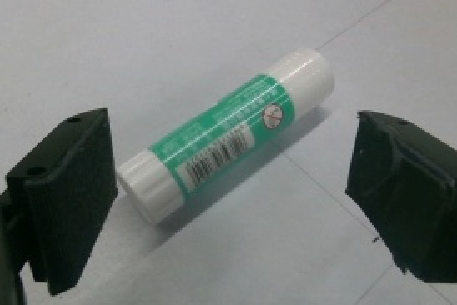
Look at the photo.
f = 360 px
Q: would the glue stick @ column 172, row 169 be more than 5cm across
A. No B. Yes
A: A. No
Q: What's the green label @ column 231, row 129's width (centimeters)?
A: 2.2cm
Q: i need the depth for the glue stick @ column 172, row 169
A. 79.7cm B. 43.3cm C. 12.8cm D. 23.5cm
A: C. 12.8cm
